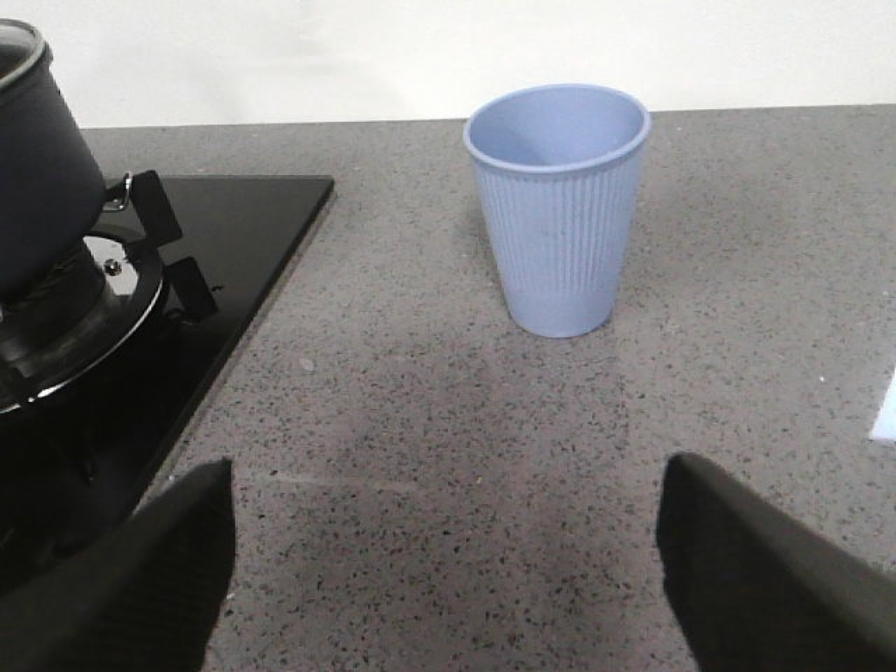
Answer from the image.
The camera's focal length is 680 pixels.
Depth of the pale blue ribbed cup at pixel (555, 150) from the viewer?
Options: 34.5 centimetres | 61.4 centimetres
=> 34.5 centimetres
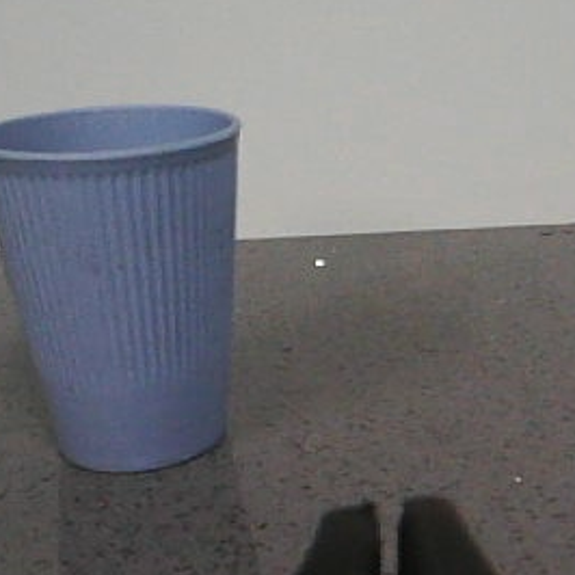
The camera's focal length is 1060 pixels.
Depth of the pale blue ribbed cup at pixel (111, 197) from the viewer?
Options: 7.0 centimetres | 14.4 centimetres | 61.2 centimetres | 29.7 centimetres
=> 29.7 centimetres
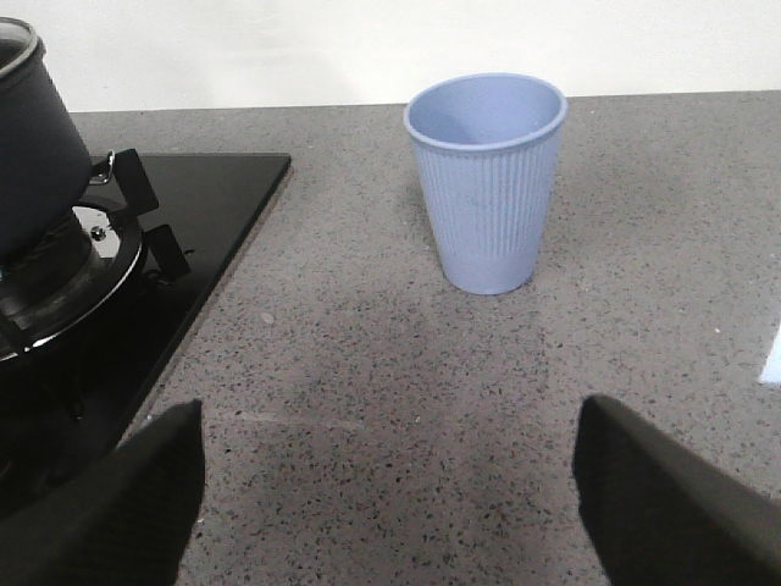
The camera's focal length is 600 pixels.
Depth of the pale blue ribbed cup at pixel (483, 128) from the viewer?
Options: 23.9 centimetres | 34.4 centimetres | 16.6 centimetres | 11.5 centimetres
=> 34.4 centimetres
